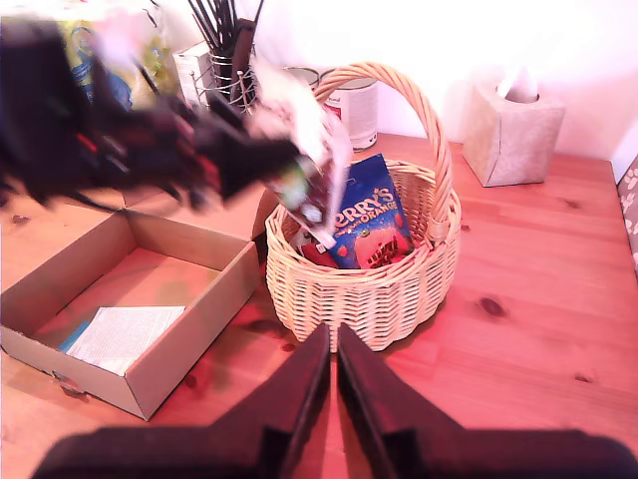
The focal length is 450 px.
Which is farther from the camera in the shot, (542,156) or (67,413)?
(542,156)

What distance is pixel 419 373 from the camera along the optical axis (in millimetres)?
451

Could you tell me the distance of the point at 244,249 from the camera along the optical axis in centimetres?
51.2

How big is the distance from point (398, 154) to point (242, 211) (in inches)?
13.85

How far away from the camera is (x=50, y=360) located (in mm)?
432

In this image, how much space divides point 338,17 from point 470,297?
529 millimetres

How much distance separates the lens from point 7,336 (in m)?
0.451

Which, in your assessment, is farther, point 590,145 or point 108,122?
point 590,145

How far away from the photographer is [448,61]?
0.752m

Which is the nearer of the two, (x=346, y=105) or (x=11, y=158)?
(x=11, y=158)

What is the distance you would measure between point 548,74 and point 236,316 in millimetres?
603

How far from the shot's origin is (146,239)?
24.10 inches

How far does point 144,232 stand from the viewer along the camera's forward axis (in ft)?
1.982

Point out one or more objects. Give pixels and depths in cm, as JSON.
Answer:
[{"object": "woven basket", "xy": [349, 289], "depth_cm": 39.7}]

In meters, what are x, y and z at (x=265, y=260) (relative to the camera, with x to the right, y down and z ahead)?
(-0.080, 0.025, 0.595)

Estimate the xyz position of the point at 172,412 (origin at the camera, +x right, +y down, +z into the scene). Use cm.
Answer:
(-14.5, 16.2, 43.0)

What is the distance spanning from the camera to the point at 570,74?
0.701 metres

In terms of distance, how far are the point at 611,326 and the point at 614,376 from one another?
68 mm
